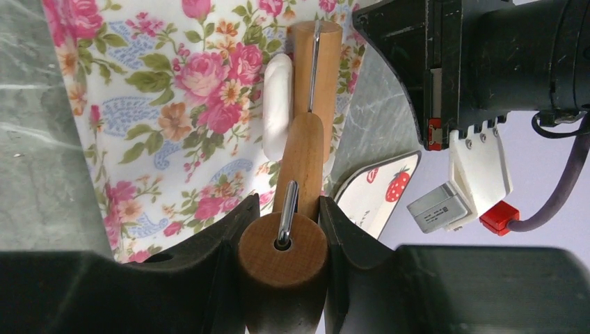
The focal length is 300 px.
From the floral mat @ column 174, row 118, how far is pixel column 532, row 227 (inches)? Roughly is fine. The distance separating the floral mat @ column 174, row 118 and pixel column 532, row 227 is roughly 9 inches.
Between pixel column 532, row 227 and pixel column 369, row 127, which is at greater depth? For pixel column 532, row 227 versus pixel column 369, row 127, the deeper object is pixel column 369, row 127.
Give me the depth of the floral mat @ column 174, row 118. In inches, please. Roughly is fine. In camera coordinates, the floral mat @ column 174, row 118 has a depth of 7 inches.
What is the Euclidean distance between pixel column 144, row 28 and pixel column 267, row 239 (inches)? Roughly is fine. Pixel column 144, row 28 and pixel column 267, row 239 are 5 inches apart.
